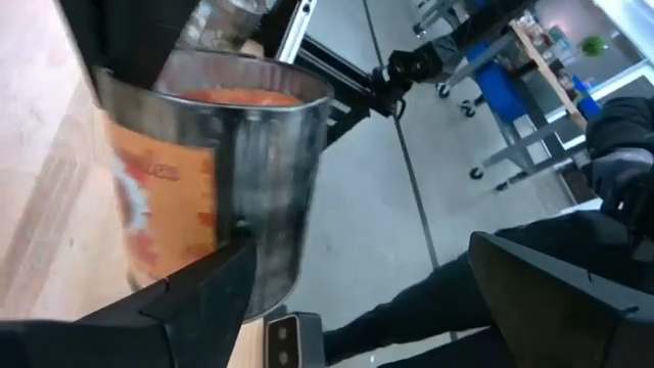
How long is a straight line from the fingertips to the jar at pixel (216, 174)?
2.0in
